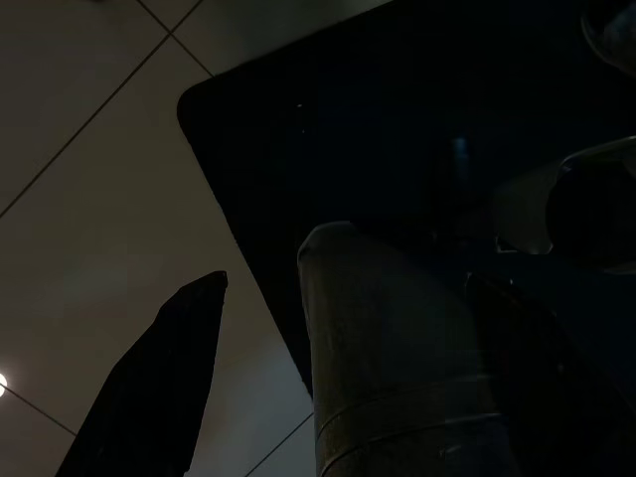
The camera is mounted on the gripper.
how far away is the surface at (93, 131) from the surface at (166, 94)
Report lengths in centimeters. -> 11.5 centimeters
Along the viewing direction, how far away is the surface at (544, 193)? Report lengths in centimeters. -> 32.5 centimeters
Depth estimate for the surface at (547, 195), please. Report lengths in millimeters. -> 320 millimeters
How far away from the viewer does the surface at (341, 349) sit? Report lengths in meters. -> 0.137 meters
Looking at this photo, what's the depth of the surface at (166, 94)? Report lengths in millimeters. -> 582 millimeters
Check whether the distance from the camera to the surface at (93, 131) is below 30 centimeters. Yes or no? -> No
